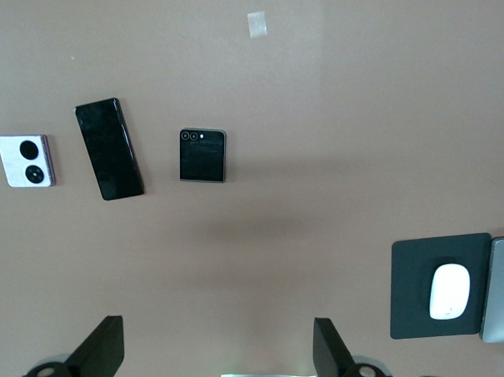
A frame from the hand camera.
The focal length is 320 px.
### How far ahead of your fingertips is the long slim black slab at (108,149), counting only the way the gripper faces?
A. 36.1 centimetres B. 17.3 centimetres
A

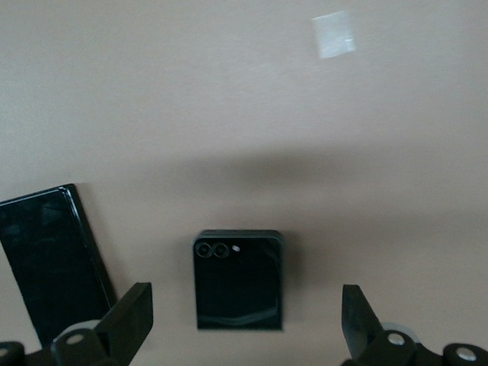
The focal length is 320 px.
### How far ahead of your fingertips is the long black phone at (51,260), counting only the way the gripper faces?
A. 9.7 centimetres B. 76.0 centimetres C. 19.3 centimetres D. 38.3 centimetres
A

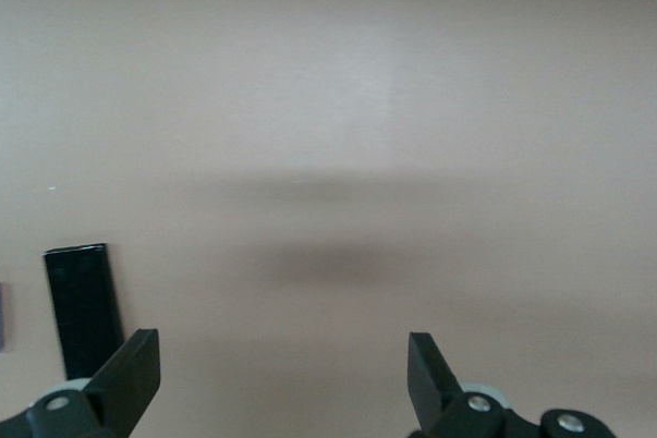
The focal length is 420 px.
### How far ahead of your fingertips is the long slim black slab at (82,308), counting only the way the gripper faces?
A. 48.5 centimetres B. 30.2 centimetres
B

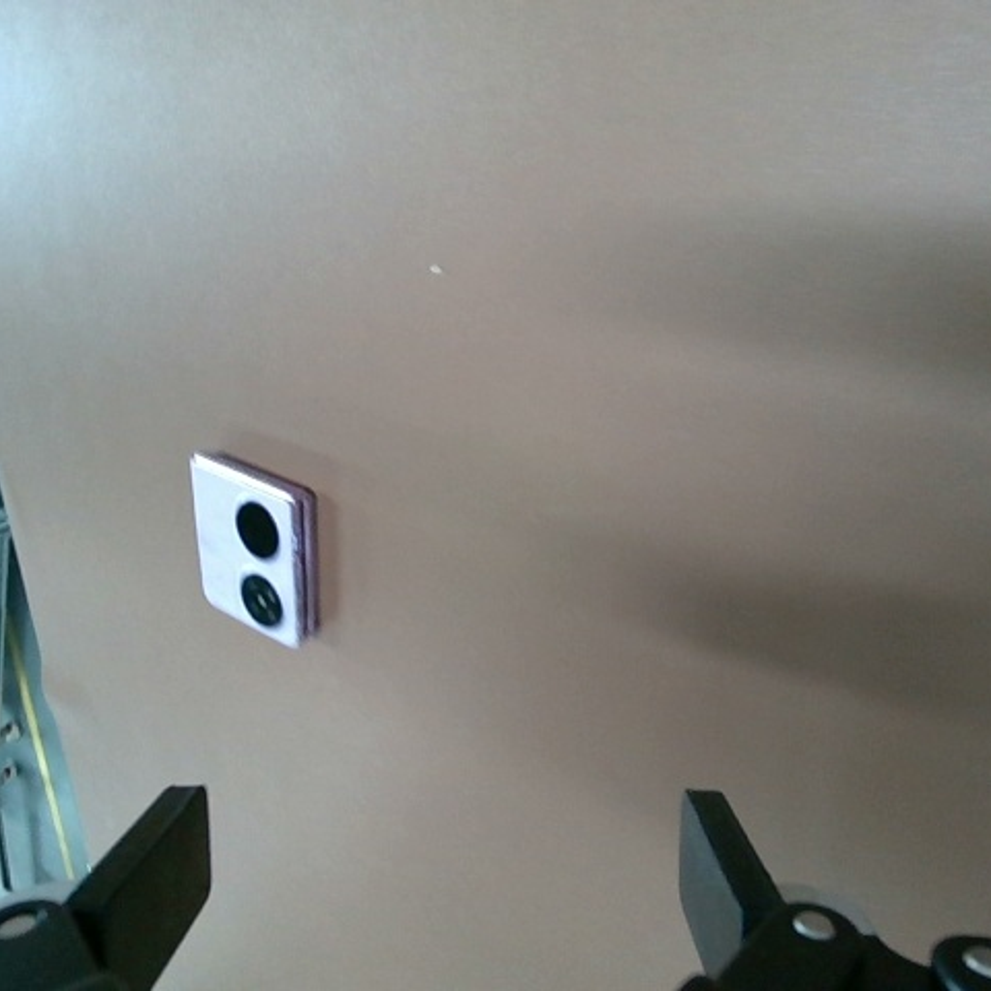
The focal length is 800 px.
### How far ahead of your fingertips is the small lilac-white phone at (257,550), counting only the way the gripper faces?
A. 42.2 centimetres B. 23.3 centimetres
B

